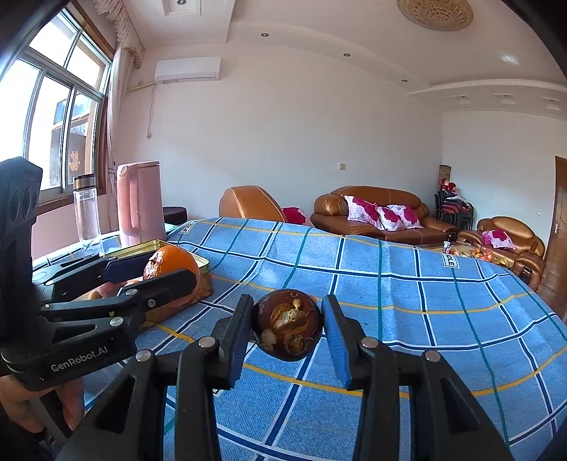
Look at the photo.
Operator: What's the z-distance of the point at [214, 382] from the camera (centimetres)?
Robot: ~6.5 centimetres
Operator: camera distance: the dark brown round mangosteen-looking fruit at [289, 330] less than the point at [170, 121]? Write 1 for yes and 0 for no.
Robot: 1
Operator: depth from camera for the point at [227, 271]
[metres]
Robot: ~0.406 metres
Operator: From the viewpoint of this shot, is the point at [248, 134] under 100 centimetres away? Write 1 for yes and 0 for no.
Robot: 0
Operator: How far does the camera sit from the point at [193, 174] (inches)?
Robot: ~90.8 inches
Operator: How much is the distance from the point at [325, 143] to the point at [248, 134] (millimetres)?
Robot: ~1037 millimetres
